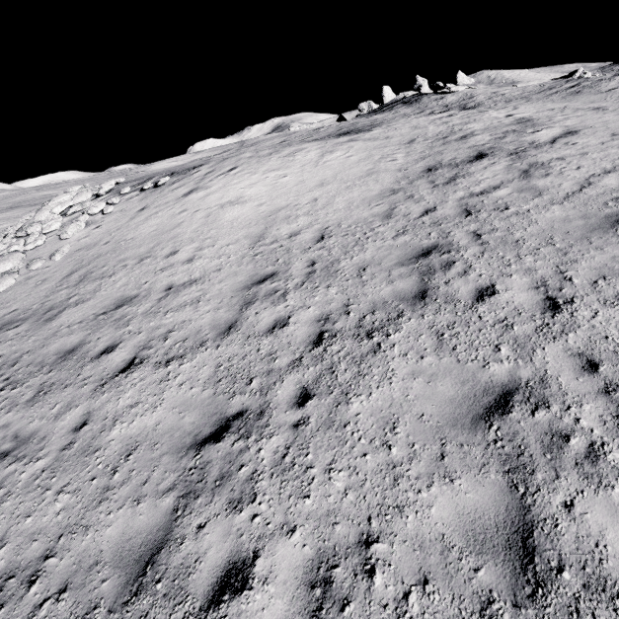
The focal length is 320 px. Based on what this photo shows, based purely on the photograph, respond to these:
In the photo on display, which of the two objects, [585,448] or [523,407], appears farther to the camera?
[523,407]

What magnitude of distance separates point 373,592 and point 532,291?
17.6 feet

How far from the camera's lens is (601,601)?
270cm

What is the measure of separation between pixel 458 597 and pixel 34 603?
4726 mm

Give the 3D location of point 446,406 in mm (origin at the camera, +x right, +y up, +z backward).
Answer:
(1913, -1345, -4404)

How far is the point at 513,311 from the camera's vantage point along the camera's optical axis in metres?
5.49

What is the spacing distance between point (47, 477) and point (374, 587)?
17.0ft

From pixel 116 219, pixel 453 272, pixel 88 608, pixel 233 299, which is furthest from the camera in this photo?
pixel 116 219

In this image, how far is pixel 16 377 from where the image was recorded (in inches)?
292

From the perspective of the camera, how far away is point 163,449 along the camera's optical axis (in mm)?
4974

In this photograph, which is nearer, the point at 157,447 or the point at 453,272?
the point at 157,447

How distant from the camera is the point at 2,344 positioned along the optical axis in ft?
28.8

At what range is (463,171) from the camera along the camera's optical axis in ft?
36.7

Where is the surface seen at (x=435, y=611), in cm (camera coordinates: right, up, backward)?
(115, -275, -290)

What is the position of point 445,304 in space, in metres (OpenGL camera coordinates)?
(2.59, 0.10, -6.00)

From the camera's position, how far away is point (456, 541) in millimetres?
3246

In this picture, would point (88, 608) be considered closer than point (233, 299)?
Yes

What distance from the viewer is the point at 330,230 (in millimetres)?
9592

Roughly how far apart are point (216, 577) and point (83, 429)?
3772mm

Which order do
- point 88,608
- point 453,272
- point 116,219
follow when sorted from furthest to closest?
1. point 116,219
2. point 453,272
3. point 88,608

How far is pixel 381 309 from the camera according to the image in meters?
6.33

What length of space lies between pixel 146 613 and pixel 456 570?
128 inches

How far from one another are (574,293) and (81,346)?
1054cm
